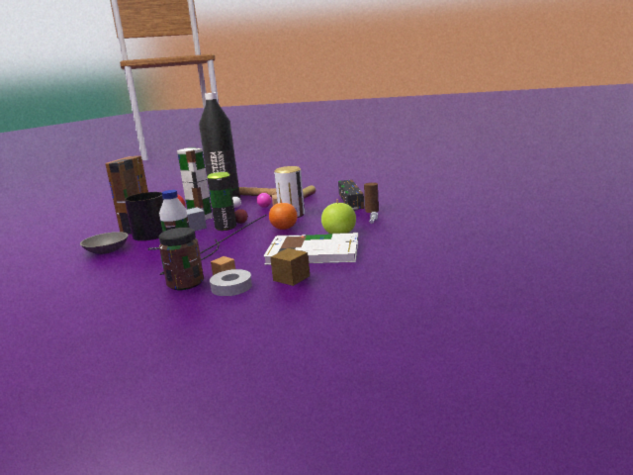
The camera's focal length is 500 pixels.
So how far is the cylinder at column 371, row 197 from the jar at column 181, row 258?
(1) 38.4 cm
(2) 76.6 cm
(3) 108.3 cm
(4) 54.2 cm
4
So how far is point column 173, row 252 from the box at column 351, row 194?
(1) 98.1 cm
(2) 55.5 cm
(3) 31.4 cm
2
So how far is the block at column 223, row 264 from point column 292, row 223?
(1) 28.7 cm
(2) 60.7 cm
1
